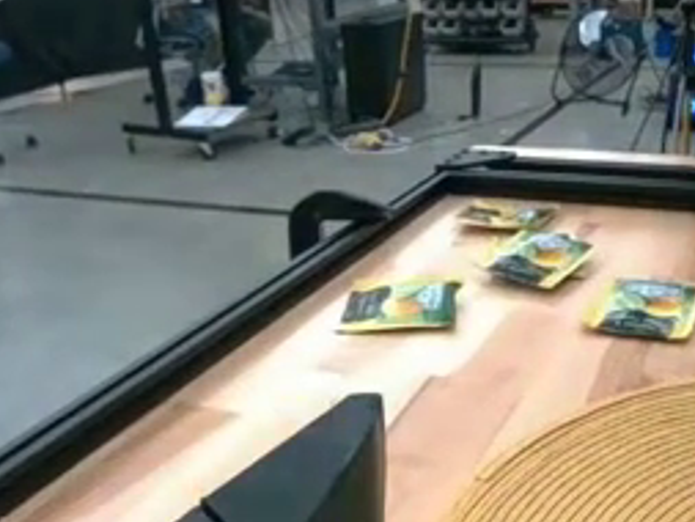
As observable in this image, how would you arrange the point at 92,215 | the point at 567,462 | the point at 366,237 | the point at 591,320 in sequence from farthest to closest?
1. the point at 92,215
2. the point at 366,237
3. the point at 591,320
4. the point at 567,462

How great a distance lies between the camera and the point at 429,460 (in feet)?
1.300

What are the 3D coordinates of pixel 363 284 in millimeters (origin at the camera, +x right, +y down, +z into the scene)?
(13, 15, 579)

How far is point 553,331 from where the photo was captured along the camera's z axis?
0.493m

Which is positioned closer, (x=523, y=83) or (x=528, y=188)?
(x=528, y=188)

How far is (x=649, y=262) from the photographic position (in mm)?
557

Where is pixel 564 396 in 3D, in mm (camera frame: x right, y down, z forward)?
(108, 67, 428)

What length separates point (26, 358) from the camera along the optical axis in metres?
2.261

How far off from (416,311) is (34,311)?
214.8 cm

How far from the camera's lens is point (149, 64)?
3.957 m

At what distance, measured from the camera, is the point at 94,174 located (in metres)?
3.519

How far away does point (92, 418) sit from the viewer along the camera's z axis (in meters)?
0.438

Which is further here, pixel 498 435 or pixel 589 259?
pixel 589 259

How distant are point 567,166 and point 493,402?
0.325 metres

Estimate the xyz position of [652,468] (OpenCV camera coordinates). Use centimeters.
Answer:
(13.0, 8.9, 36.3)

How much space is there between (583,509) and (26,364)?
207.1 centimetres

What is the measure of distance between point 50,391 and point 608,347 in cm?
183.7

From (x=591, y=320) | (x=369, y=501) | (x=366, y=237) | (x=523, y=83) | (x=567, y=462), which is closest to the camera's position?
(x=369, y=501)

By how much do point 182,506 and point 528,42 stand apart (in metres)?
4.238

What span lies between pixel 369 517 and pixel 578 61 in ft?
14.153

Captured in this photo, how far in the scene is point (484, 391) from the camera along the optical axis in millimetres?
445

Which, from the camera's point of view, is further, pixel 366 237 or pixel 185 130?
pixel 185 130

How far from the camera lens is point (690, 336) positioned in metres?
0.469
